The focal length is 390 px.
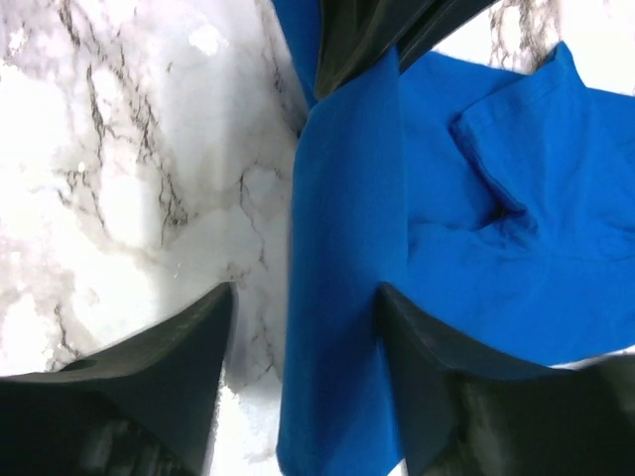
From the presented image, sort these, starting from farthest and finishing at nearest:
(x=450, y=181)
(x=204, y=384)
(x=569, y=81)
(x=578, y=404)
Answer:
(x=569, y=81)
(x=450, y=181)
(x=204, y=384)
(x=578, y=404)

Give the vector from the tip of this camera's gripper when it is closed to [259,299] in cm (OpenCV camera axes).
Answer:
(-2.7, 1.3, 6.4)

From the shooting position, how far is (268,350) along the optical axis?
214 millimetres

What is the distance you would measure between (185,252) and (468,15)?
15.8 cm

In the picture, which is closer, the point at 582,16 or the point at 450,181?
the point at 450,181

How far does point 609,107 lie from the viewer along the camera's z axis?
13.32 inches

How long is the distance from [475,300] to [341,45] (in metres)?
0.189

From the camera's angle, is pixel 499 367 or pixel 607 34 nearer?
pixel 499 367

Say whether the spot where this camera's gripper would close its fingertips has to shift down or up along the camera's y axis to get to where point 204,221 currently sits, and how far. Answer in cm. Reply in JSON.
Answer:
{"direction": "up", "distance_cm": 2.9}

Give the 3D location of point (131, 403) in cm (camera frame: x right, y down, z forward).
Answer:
(-3.2, 2.8, 6.6)

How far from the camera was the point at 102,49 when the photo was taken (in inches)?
7.31

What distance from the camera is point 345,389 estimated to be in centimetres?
13.8

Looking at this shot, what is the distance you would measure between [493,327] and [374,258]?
17.2 centimetres

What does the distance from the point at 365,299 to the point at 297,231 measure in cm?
3.5

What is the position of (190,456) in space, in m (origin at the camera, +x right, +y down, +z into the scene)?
(-0.032, 0.053, 0.094)

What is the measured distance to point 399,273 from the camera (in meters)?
0.146

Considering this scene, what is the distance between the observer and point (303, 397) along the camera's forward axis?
14.1 centimetres

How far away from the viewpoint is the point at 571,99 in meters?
0.308

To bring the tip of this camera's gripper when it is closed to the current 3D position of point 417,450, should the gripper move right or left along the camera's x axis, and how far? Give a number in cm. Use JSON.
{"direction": "right", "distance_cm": 2.8}

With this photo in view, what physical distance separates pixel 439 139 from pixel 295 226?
15.6 centimetres

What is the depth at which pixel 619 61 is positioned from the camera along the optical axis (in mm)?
364

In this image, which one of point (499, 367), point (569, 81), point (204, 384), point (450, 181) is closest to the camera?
point (499, 367)

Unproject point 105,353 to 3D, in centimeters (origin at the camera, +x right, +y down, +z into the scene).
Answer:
(-4.6, 2.4, 8.3)

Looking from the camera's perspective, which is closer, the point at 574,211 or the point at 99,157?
the point at 99,157

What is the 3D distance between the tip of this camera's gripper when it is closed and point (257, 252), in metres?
0.071

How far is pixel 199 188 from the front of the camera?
0.662 ft

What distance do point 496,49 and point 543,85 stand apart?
4.5 centimetres
